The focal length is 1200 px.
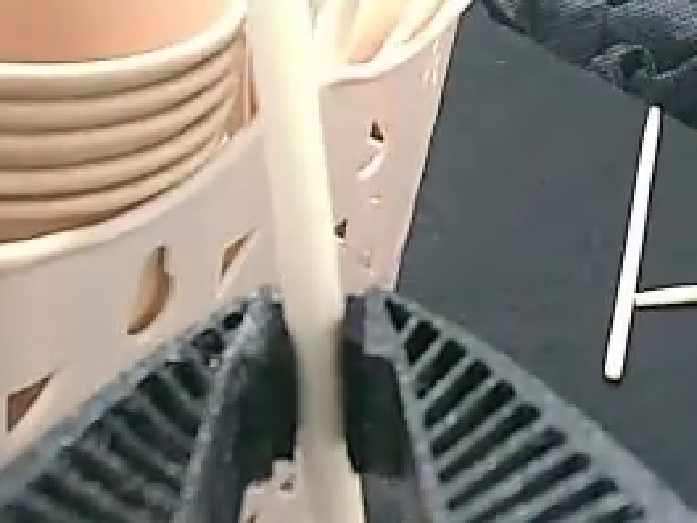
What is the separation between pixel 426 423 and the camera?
111 millimetres

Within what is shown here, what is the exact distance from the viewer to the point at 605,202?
1.586 ft

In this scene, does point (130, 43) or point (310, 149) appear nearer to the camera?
point (310, 149)

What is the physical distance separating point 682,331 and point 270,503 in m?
0.19

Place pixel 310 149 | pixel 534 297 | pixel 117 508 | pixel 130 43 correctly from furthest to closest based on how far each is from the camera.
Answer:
1. pixel 534 297
2. pixel 130 43
3. pixel 310 149
4. pixel 117 508

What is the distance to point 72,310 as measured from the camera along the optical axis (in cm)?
17.6

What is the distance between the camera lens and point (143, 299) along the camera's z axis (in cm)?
19.5

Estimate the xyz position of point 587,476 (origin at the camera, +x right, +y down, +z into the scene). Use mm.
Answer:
(20, 18, 102)

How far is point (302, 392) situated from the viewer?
0.14 metres

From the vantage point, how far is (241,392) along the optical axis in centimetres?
12.0

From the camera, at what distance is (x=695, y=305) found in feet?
1.44

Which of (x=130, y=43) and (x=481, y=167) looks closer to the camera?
(x=130, y=43)

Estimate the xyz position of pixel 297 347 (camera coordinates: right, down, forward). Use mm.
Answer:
(-6, 9, 135)

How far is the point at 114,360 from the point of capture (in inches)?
7.66

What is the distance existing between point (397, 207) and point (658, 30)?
0.61 meters

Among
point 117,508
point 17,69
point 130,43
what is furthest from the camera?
point 130,43

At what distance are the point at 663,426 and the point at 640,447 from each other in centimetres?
1.4

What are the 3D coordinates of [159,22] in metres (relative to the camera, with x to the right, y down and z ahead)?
(-0.033, -0.042, 0.209)

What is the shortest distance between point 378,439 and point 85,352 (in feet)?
0.24

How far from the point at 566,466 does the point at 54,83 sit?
87mm

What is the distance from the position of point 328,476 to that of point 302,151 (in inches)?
1.55

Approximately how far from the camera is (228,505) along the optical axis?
11.3cm

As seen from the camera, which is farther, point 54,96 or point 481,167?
point 481,167
